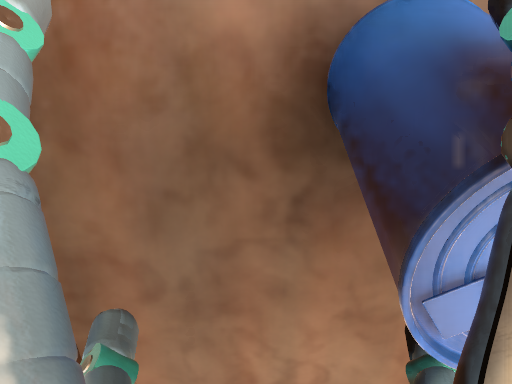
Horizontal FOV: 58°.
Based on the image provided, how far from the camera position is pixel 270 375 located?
0.287 meters

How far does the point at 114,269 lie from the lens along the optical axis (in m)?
0.237

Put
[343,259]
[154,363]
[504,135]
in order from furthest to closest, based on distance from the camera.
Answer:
[154,363] → [343,259] → [504,135]

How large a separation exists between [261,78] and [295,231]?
7.8 centimetres

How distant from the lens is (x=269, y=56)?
7.00 inches

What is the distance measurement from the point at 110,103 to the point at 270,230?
9.3 cm

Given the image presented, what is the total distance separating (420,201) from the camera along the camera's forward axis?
0.303 feet

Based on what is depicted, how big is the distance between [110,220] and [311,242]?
9.7cm

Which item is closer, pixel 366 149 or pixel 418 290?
pixel 418 290

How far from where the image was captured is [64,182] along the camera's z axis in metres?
0.208

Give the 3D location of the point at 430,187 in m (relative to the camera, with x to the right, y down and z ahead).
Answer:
(0.034, -0.001, 0.091)

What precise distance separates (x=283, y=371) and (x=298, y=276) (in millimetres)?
79

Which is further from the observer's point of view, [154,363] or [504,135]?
[154,363]

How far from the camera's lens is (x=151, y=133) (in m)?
0.195

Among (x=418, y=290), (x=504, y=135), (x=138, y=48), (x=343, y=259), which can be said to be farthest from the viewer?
(x=343, y=259)

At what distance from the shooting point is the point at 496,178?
8.4 cm

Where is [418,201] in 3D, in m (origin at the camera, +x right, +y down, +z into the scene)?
(0.032, 0.002, 0.093)

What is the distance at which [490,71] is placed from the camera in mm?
102

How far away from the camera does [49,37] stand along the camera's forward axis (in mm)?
173

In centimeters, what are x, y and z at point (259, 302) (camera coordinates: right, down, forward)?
(0.2, 6.0, 25.1)

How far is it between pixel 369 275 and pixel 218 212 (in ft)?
0.285

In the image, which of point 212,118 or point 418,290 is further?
point 212,118

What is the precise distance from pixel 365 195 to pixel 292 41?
0.248 feet
